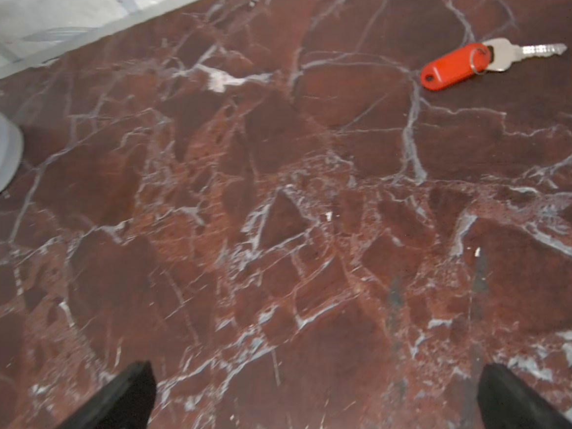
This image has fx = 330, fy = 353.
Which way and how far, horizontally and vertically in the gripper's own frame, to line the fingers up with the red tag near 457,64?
right 11.0 cm and up 5.4 cm
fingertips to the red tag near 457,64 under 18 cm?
nope
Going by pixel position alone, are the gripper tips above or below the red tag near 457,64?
below
